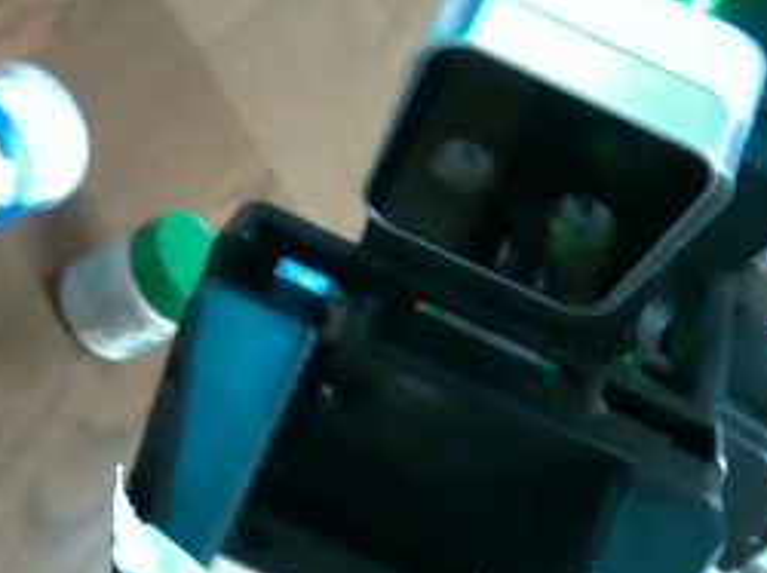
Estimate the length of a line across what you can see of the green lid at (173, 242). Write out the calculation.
Physical size ≈ 6.0 cm
Edges: (145, 299), (189, 211)
Size in pixels = √((189 − 145)² + (299 − 211)²) = 98 px
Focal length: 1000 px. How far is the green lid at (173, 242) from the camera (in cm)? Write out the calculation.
Distance from the camera = focal length × physical size / size in pixels = 1000 × 6.0 / 98 = 61.2 cm
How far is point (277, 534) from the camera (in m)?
0.196
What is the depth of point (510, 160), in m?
0.142
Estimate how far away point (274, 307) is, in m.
0.161
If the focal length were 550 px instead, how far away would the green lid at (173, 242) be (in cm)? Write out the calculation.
Distance from the camera = focal length × physical size / size in pixels = 550 × 6.0 / 98 = 33.7 cm
